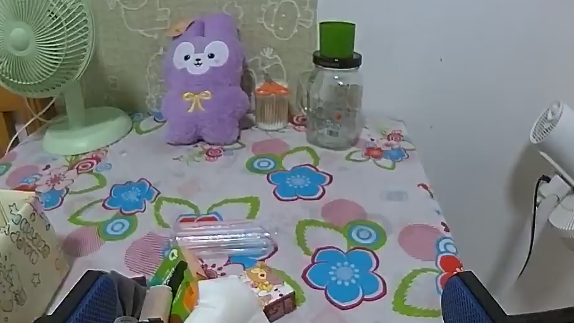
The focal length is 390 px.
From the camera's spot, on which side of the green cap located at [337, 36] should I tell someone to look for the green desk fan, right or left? left
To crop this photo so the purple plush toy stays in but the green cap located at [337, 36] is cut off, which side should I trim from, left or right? right
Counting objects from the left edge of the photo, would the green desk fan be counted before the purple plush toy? yes
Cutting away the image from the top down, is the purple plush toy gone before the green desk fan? no
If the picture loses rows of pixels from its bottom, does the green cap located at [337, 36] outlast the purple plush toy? yes
